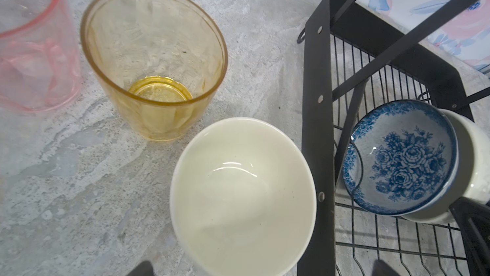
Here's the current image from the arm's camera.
Question: Should an alarm that triggers when the pink tumbler is left of the gripper in the camera view stay silent?
Answer: no

Question: Imagine wiping the image blank with a sideways stroke beginning at the left border. Does the pink tumbler vanish ahead of the centre point?
Answer: yes

Question: Suppose a fan blew on the blue-and-white patterned bowl at pixel (404,137) from the side that faces away from the centre of the picture. Which way would it get pushed, left or right?
Answer: left

